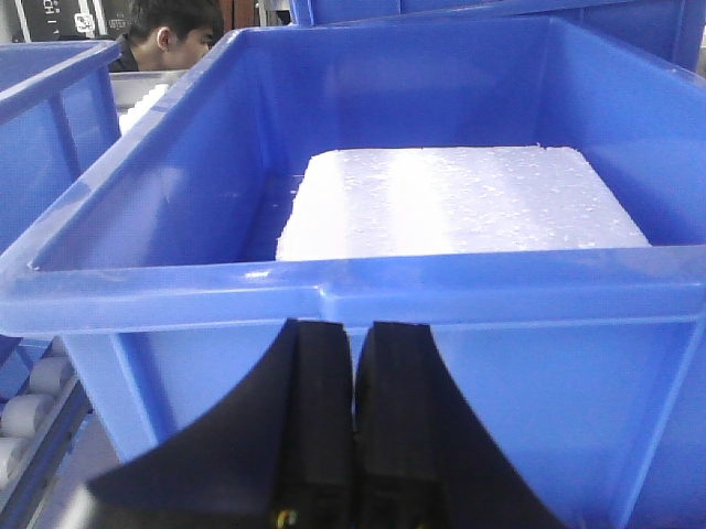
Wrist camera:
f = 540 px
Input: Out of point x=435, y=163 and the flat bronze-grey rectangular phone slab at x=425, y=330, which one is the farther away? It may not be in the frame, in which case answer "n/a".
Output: n/a
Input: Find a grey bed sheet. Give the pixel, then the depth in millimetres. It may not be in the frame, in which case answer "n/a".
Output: n/a
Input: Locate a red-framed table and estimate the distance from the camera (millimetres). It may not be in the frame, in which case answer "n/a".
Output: n/a
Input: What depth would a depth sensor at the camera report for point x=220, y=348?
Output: Close to 196 millimeters.
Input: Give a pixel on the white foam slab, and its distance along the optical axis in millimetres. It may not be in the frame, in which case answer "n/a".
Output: x=463, y=204, 404 millimeters
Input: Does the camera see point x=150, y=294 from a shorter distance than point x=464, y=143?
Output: Yes
